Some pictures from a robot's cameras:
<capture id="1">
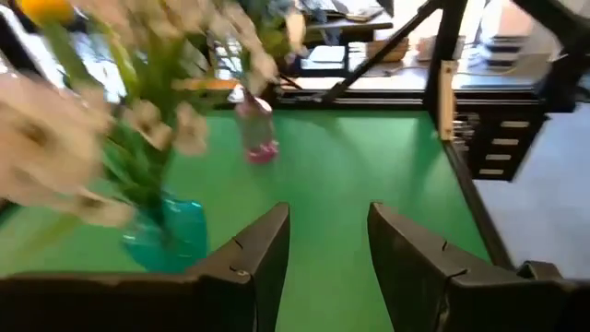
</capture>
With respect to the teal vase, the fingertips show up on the right side of the frame.
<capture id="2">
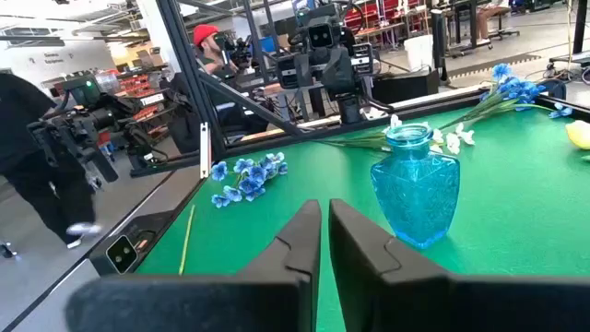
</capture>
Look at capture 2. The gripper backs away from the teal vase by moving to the left.
